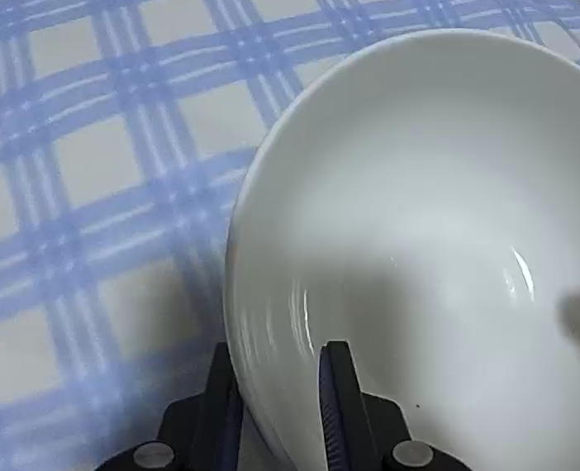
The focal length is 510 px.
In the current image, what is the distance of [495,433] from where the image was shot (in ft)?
0.465

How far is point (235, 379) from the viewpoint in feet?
0.332

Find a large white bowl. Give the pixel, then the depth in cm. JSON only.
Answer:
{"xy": [465, 259], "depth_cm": 16.0}

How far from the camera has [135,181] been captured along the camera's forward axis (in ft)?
0.579

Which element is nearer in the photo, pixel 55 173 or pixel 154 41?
pixel 55 173

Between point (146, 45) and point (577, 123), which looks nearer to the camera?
point (577, 123)

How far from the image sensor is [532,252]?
15.5cm

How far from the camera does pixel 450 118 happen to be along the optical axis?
0.463 feet

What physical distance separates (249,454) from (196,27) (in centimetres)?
16.8

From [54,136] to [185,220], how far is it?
2.43 inches

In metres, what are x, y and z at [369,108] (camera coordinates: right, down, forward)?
(0.021, -0.033, 0.130)

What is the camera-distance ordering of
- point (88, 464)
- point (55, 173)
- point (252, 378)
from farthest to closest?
point (55, 173) → point (88, 464) → point (252, 378)

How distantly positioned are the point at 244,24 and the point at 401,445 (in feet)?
0.605

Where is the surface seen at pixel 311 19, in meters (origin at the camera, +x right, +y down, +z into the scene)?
(0.010, -0.097, 0.214)

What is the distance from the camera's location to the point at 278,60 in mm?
203

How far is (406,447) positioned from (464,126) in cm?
9.9

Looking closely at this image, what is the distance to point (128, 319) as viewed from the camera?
6.40 inches

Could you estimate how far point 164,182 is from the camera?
178mm
